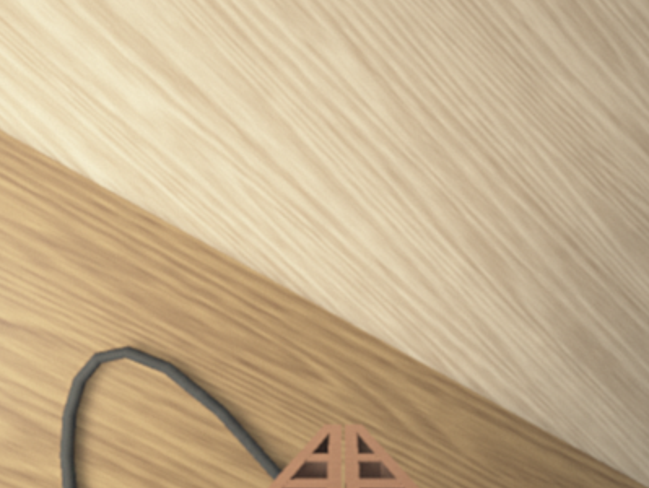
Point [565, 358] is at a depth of 26 centimeters.
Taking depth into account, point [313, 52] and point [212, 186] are 7 centimeters apart.
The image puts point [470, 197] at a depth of 25 centimeters.
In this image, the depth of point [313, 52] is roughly 24 centimeters.
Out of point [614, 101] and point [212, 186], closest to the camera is point [212, 186].
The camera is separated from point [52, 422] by 21 centimeters.
